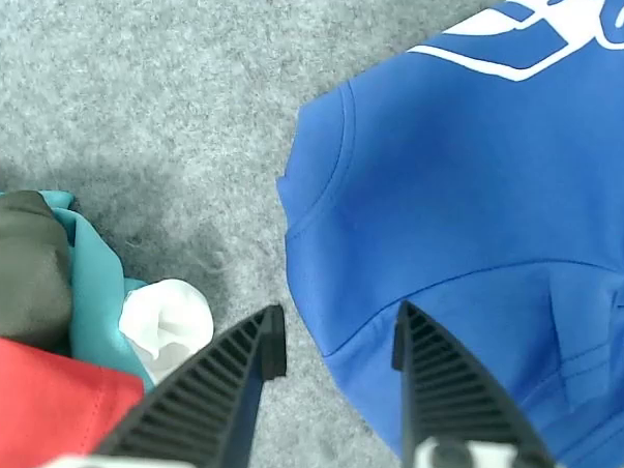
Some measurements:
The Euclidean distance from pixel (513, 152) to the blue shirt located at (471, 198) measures 0.03 m.
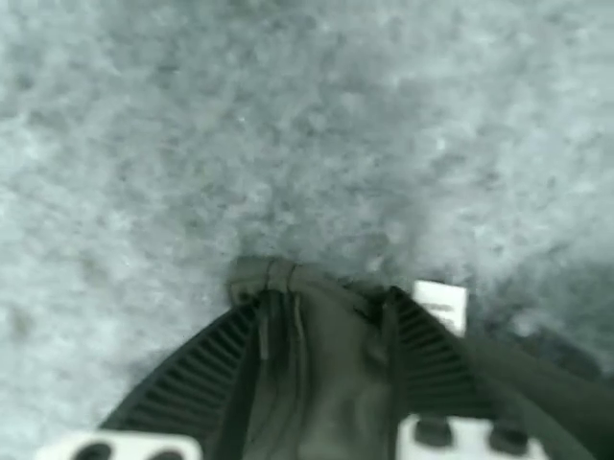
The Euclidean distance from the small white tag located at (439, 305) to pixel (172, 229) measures 0.08 m.
